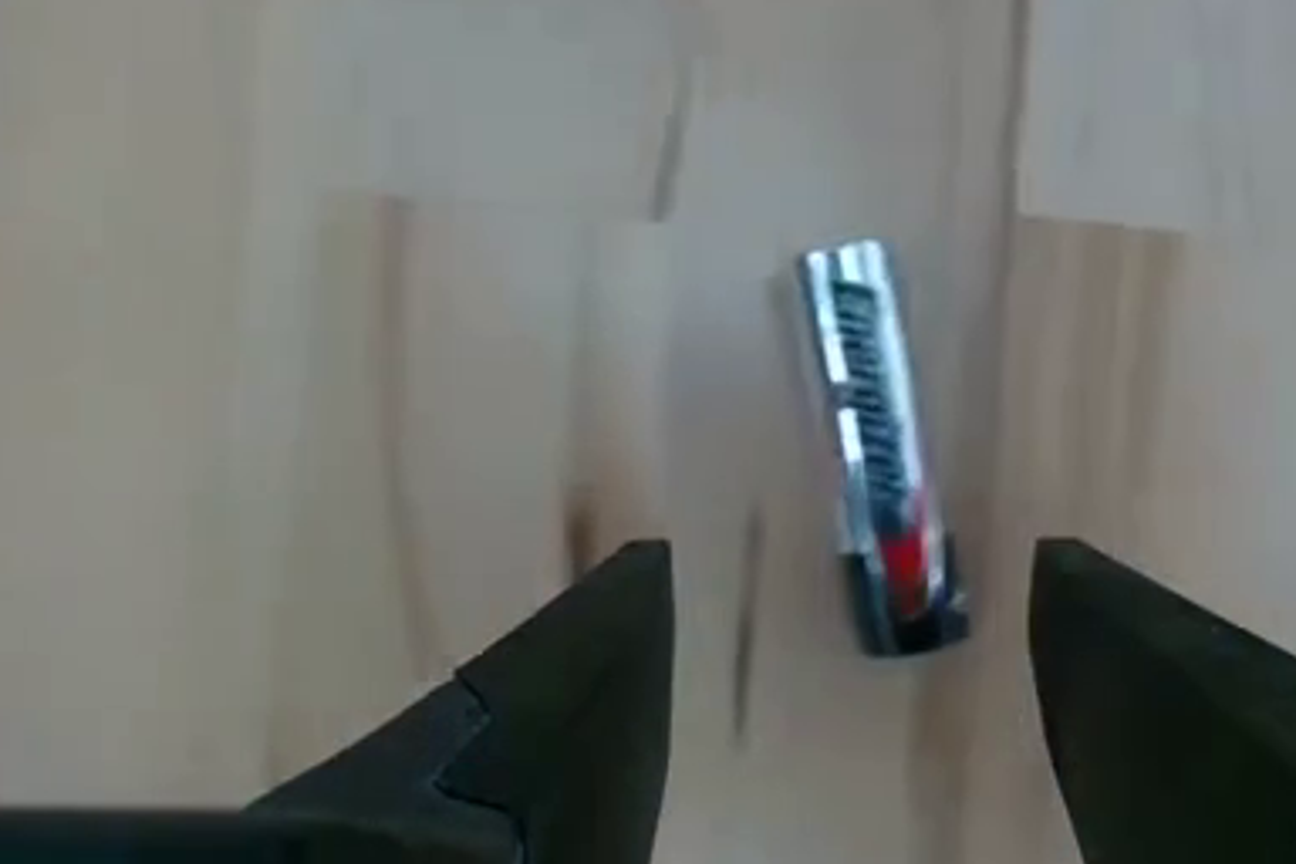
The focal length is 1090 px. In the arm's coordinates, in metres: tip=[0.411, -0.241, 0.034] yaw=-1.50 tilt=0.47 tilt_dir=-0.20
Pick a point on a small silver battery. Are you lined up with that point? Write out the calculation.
Small silver battery: pixel (896, 534)
Spot straight below the gripper: (794, 573)
Error right in the picture ≈ 0.011 m
Error up in the picture ≈ 0.005 m
Picture right, in the arm's axes = (cos(yaw), sin(yaw)) = (cos(-1.50), sin(-1.50)) = (0.071, -0.997)
Picture up, in the arm's axes = (-sin(yaw), cos(yaw)) = (0.997, 0.071)
Move = error right × picture right + error up × picture up = 0.011 × (0.071, -0.997) + 0.005 × (0.997, 0.071) = (0.006, -0.011) m
Target = tip + move = (0.411, -0.241) + (0.006, -0.011) = (0.417, -0.252) m
Length of the move = √(0.006² + (-0.011)²) = 0.013 m
Lined up (within 0.02 m)? 0.013 < 0.02, so yes
